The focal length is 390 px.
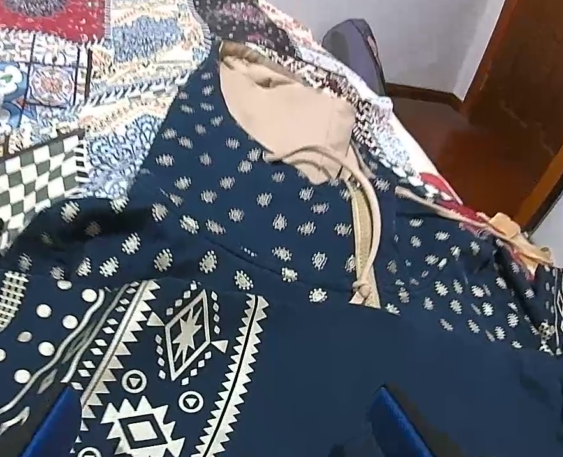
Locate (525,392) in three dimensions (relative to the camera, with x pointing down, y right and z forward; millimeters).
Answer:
(116, 195, 242)

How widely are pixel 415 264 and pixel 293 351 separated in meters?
0.144

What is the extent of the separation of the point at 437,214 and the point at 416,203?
0.072 ft

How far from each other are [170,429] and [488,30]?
7.545 ft

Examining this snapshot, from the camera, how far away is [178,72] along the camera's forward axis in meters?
0.447

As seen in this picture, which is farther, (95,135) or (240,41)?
(240,41)

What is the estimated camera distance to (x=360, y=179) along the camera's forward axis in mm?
284

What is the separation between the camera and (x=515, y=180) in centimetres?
171.4

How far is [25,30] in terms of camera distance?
423 millimetres

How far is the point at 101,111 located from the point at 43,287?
0.662ft

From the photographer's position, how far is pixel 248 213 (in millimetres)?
260

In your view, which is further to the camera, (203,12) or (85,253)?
(203,12)

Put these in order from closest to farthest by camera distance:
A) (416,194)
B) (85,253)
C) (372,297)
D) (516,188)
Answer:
1. (85,253)
2. (372,297)
3. (416,194)
4. (516,188)

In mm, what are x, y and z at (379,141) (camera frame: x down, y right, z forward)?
(-125, 141, 540)

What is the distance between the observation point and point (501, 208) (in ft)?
4.869

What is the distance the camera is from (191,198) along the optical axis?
0.246 meters

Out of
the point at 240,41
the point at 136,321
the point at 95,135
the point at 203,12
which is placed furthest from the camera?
the point at 203,12

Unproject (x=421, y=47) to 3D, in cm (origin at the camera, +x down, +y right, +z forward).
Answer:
(-93.9, 73.5, 177.4)

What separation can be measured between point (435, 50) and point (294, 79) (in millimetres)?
1754

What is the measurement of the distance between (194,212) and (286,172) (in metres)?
0.086

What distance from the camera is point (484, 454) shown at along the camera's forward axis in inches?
7.10

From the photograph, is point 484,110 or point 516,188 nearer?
point 516,188

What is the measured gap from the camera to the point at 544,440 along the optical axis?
0.671 feet
